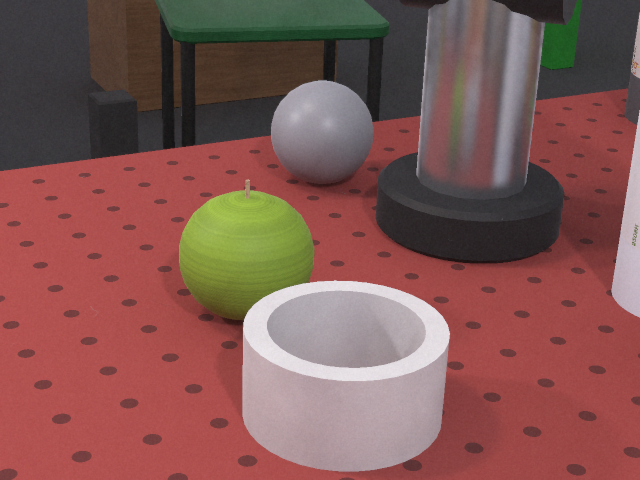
The ball near (322, 132) vs the spot at (294, 327), which is nearer the lens? -> the spot at (294, 327)
By what amount is the spot at (228, 198) deeper than the spot at (286, 355)? -> approx. 4.4 inches
Looking at this photo, what's the depth of the spot at (489, 19)? -> approx. 27.2 inches
What's the camera depth reading for the spot at (395, 215)? -> approx. 29.4 inches
depth of the spot at (406, 390) -> approx. 20.4 inches
Looking at this photo, what's the depth of the spot at (545, 236)? -> approx. 29.2 inches
What is the distance between the ball near (322, 132) and the spot at (228, 198), measured point to point? -> approx. 7.1 inches
